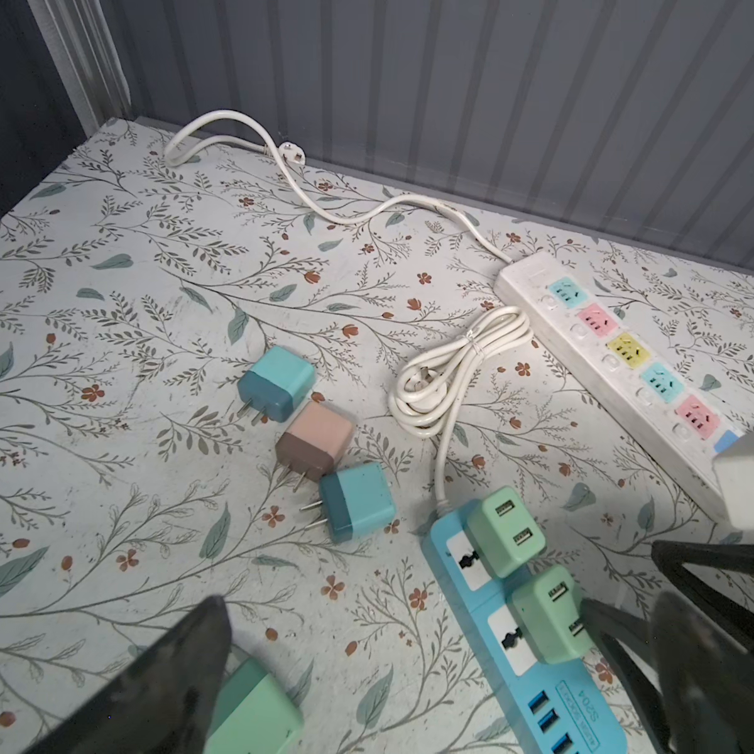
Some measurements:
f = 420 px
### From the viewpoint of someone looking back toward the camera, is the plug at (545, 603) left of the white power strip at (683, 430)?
no

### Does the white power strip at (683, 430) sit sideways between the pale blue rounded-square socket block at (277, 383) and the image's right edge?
yes

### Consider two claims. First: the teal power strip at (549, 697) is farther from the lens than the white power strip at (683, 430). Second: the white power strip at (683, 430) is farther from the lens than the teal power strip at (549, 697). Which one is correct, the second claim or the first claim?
the second claim

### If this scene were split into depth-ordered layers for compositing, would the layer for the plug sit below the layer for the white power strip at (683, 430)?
no

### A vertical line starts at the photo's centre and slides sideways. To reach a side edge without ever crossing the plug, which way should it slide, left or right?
left

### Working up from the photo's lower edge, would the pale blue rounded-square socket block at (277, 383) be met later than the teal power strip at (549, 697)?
yes

